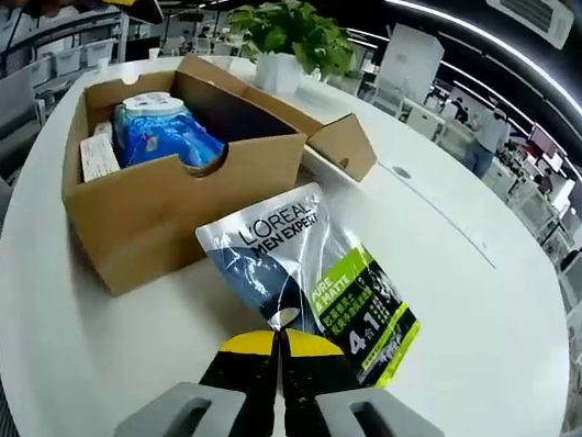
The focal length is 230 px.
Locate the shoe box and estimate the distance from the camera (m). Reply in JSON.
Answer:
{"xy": [153, 209], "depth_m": 0.104}

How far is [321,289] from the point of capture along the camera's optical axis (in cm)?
12.7

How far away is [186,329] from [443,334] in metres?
0.214

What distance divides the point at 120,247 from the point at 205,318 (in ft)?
0.228

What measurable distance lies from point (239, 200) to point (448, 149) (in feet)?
10.565

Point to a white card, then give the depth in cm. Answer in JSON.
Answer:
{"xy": [98, 157], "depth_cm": 12.2}

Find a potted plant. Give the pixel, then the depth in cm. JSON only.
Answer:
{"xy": [290, 44], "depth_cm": 47.6}

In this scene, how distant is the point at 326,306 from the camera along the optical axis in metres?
0.123

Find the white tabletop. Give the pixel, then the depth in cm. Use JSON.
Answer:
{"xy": [466, 302], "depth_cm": 19.7}

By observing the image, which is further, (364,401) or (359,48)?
(359,48)

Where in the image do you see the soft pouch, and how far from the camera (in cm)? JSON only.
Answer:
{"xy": [306, 280], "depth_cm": 12.4}

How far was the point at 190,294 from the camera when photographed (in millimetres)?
141

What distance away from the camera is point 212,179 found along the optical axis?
122 mm

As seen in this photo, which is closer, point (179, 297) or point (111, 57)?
point (179, 297)

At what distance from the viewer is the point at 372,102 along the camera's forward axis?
2939mm

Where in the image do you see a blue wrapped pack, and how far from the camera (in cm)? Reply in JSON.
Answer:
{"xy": [164, 132], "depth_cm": 16.3}

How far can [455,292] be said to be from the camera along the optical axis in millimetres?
205

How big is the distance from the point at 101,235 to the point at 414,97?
5.759 meters

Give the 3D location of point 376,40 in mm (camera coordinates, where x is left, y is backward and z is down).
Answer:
(-2196, -4260, -4464)

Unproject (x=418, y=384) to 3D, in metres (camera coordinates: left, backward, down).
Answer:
(-0.100, -0.123, 0.126)

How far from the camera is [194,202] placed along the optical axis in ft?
0.404

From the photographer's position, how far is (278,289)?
11.4 centimetres

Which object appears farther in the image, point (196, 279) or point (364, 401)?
point (196, 279)
